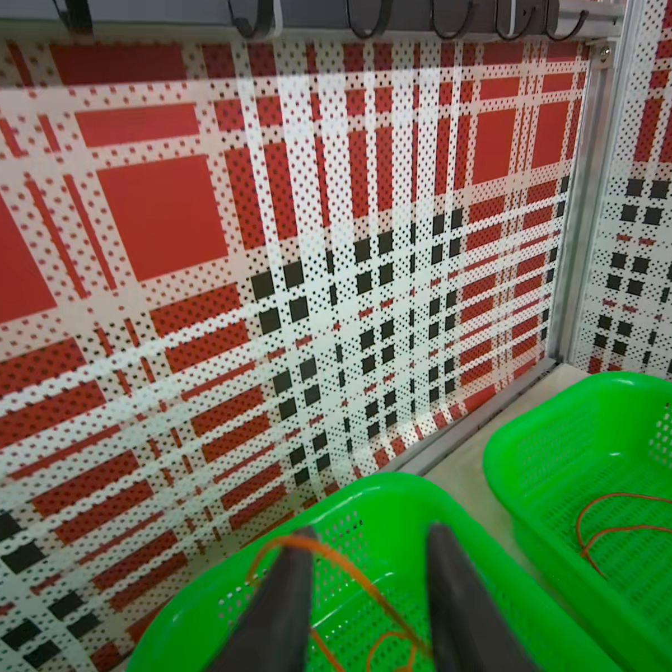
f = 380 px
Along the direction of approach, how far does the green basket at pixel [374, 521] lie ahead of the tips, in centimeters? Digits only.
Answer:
18.2
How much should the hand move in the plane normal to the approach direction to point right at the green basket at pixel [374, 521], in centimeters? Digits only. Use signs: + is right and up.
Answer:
(0.7, -22.4)
